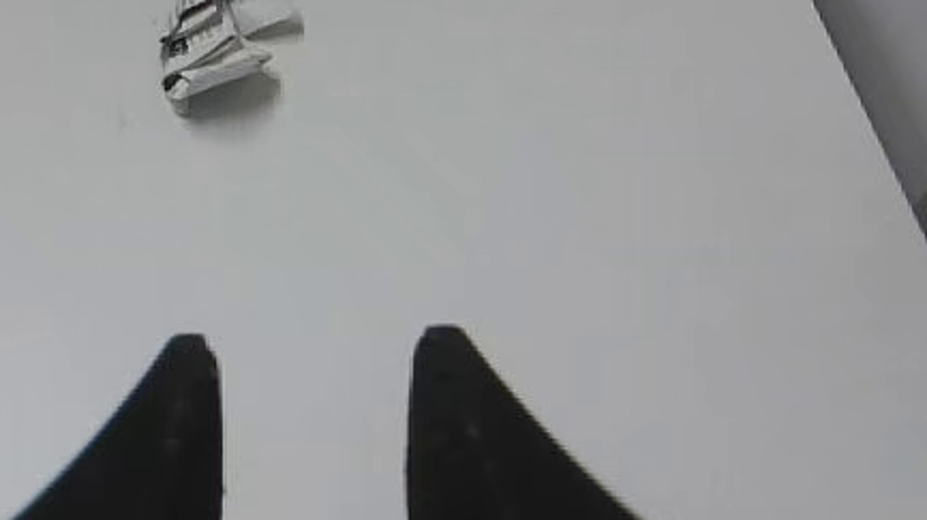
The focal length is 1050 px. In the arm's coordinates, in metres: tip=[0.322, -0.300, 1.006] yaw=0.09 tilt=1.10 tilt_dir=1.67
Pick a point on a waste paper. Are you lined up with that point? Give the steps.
Waste paper: pixel (223, 41)
Where the gripper would land if lowered vertically: below the image
Gap right in the image ≈ -0.039 m
Gap up in the image ≈ 0.265 m
Image right, in the arm's axes = (cos(yaw), sin(yaw)) = (cos(0.09), sin(0.09)) = (0.996, 0.090)
Image up, in the arm's axes = (-sin(yaw), cos(yaw)) = (-0.090, 0.996)
Move = gap right × image right + gap up × image up = -0.039 × (0.996, 0.090) + 0.265 × (-0.090, 0.996) = (-0.063, 0.260) m
Goal = tip + move = (0.322, -0.300) + (-0.063, 0.260) = (0.259, -0.040) m
Distance to move = √((-0.063)² + 0.260²) = 0.268 m
Lined up (within 0.02 m)? 0.268 ≥ 0.02, so no
